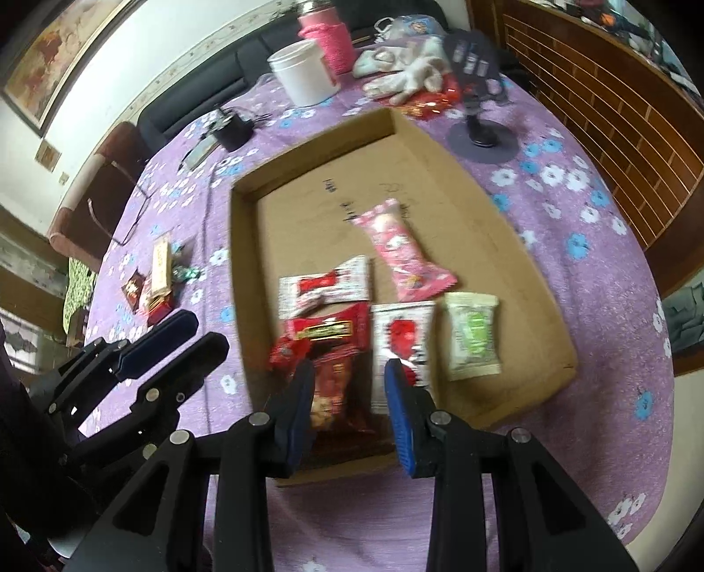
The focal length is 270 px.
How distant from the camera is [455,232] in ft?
0.68

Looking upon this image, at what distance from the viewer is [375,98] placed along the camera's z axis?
1.013ft

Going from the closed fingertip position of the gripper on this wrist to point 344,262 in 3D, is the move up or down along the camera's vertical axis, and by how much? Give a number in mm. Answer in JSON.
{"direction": "up", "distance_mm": 62}

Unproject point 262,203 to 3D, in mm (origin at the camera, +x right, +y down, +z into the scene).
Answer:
(-104, -110, 297)

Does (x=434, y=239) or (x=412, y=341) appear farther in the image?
(x=434, y=239)

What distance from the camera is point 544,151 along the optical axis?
7.54 inches

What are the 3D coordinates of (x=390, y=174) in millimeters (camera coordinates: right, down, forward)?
(41, -121, 249)

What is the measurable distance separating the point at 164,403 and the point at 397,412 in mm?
95

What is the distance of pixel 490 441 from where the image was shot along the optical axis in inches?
2.65

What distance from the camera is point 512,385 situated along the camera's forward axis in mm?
152

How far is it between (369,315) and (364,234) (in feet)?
0.25

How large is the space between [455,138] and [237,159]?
0.32m

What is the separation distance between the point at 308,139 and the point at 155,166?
23.69 inches

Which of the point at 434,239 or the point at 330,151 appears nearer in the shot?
the point at 434,239

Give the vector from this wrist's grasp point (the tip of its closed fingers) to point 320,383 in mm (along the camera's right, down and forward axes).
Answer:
(-21, 22, 43)

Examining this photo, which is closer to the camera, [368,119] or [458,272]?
[458,272]

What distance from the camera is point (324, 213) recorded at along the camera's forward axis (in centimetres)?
25.6

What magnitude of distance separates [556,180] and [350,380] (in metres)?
0.26

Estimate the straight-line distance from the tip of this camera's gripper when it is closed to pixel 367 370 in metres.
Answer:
0.05

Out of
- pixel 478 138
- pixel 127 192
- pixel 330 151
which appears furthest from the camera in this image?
pixel 127 192

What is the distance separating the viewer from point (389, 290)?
0.668ft

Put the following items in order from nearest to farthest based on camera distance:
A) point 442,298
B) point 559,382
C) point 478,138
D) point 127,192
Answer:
point 559,382, point 442,298, point 478,138, point 127,192

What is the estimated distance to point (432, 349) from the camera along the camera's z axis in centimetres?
16.3

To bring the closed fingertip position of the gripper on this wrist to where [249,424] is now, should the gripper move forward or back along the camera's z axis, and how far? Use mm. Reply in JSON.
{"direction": "back", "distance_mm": 55}

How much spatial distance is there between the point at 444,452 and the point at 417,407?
0.073 ft

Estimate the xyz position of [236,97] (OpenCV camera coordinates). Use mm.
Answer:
(-607, -1060, 1059)

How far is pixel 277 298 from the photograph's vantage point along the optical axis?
23.8cm
